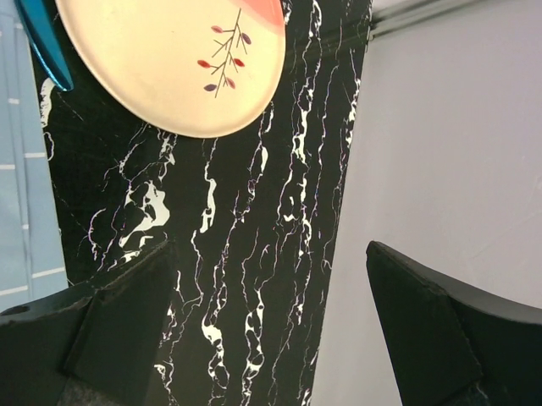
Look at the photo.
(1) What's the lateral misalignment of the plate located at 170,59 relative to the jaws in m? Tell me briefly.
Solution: 0.084 metres to the left, more or less.
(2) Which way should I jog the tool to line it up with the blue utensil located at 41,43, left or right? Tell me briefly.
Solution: Left!
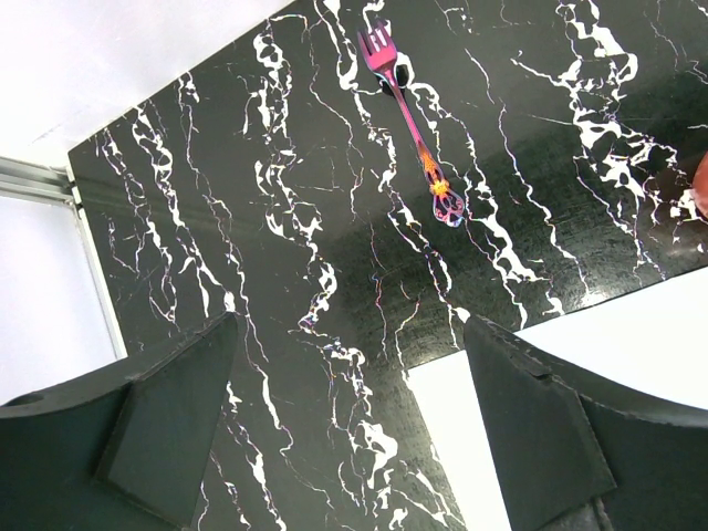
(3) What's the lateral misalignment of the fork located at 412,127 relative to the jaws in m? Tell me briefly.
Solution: 0.048 metres to the right, more or less.
